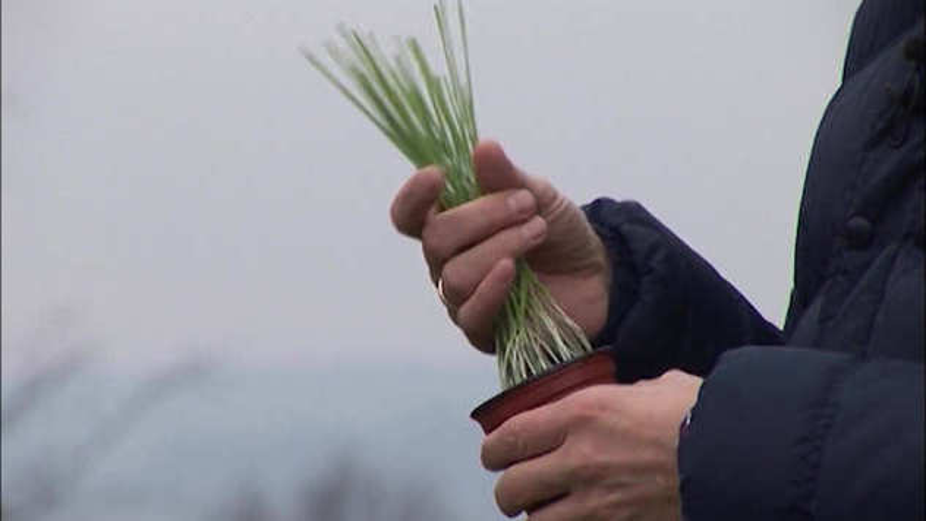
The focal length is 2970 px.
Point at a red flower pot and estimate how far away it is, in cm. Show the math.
Position in the image: (545, 388)
Opposite edges: (473, 419), (613, 360)
Size in pixels = √((613 − 473)² + (419 − 360)²) = 152 px
Actual size ≈ 7.2 cm
Depth = focal length × actual size ÷ size in pixels = 2970 × 7.2 ÷ 152 = 140.7 cm
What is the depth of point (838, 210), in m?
1.34
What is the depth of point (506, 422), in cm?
140.1
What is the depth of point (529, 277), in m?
1.52
